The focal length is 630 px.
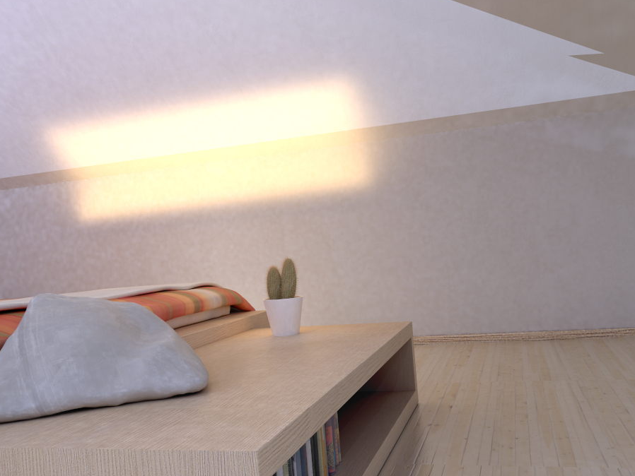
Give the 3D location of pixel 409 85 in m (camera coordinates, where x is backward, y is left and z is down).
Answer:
(-3.50, -0.51, -0.85)

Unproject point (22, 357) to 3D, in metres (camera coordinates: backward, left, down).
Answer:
(-1.30, 0.61, 0.25)

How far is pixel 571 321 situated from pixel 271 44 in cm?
226

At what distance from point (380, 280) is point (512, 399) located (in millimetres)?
1587

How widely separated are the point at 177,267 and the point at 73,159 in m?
1.03

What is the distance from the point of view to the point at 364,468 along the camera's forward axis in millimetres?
1504

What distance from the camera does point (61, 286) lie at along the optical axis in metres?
4.45

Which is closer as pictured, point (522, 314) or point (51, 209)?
point (522, 314)

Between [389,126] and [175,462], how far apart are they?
3.01m

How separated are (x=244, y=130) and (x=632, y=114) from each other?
221 centimetres

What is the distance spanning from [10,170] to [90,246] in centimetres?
79

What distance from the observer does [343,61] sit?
11.4 feet

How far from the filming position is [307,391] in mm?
1270

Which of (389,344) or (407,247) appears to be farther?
(407,247)

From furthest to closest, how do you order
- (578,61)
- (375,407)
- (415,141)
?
(415,141) → (578,61) → (375,407)

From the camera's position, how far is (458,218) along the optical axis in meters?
3.64

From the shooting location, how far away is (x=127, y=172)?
4291 mm

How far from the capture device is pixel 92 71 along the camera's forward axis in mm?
3776

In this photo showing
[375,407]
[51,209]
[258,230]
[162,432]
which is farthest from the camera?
[51,209]

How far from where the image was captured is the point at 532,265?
11.6 feet

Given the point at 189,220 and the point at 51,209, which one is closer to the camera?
the point at 189,220

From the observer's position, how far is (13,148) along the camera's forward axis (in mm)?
4305

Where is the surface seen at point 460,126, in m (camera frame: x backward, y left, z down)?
(-3.63, -0.83, -0.64)
